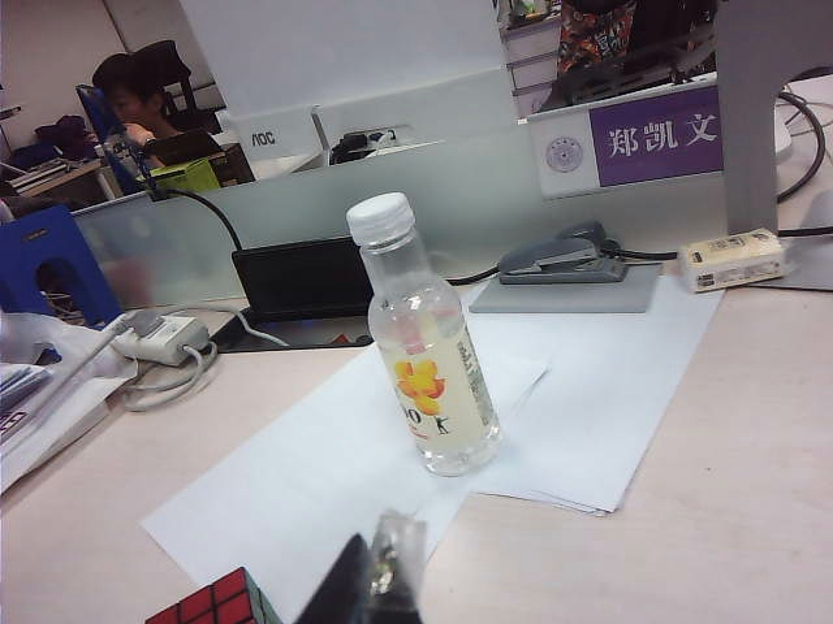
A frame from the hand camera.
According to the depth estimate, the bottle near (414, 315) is 37 cm from the camera.
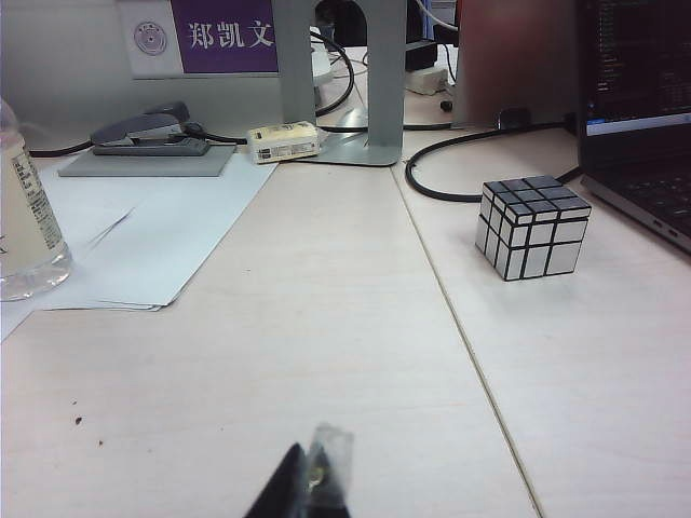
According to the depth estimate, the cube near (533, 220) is 34 cm from the camera.
